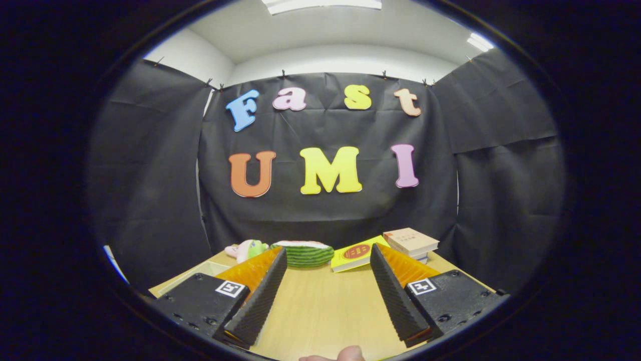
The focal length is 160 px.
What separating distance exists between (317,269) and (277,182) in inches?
23.35

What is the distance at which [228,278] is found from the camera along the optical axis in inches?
2.93

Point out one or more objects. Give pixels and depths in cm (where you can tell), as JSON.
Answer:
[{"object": "yellow book", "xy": [356, 253], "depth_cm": 63.9}, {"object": "light wooden table", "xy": [320, 306]}, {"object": "green striped watermelon-slice plush", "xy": [305, 253], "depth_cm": 61.4}]

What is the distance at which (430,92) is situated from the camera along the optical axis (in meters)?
0.933

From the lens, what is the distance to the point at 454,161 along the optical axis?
0.897 meters

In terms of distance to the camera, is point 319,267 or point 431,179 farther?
point 431,179

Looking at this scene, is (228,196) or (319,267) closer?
(319,267)

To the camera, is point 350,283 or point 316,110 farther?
point 316,110

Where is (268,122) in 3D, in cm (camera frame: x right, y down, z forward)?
(-37.9, -45.9, 95.7)

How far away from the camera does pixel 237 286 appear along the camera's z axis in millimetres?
62

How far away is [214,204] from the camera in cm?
90.1

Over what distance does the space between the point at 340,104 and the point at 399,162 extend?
1.932 feet

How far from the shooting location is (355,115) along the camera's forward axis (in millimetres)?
968

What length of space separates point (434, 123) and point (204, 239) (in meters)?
1.972

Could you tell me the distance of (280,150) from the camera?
0.950 metres

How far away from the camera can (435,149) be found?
92.3 cm

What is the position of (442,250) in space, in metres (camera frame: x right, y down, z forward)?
(0.908, 0.604, 0.883)

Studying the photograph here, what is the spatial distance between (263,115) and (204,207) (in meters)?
0.856
